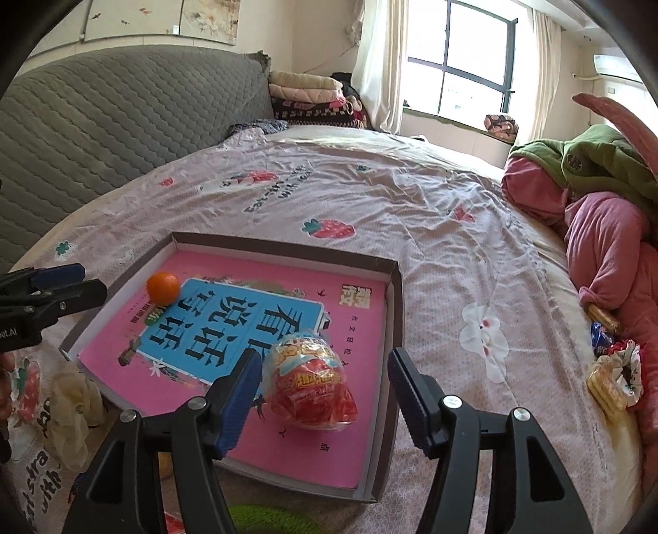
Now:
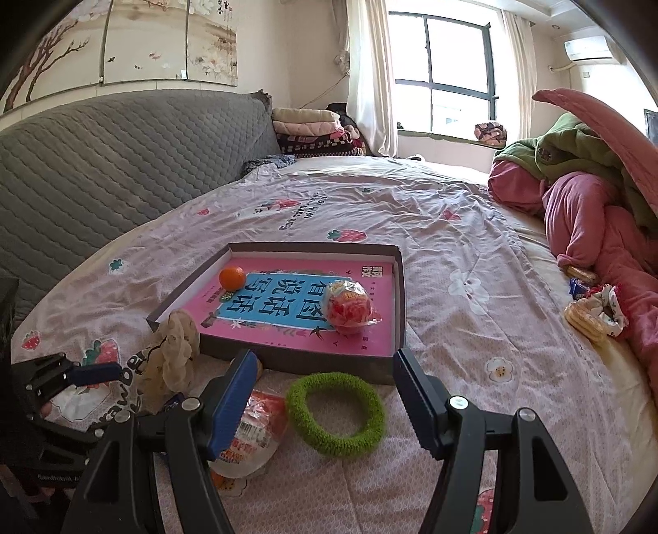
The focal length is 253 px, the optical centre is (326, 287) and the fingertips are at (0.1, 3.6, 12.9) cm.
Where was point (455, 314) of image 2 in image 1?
[467, 389]
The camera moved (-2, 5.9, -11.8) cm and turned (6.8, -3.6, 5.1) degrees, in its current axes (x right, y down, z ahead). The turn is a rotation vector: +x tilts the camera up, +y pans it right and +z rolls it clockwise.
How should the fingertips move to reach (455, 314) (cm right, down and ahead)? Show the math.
In image 1: (467, 389)
Lens distortion: too large to triangulate
Depth: about 27.3 cm
Right of the camera: about 15.4 cm
Down from the camera: about 3.2 cm
From the fingertips = (right, down, depth) - fingertips = (15.4, 3.2, 27.3) - (0.1, 3.6, 12.9) = (15.3, -0.4, 14.4) cm
Would closing now pinch that exact spot? no
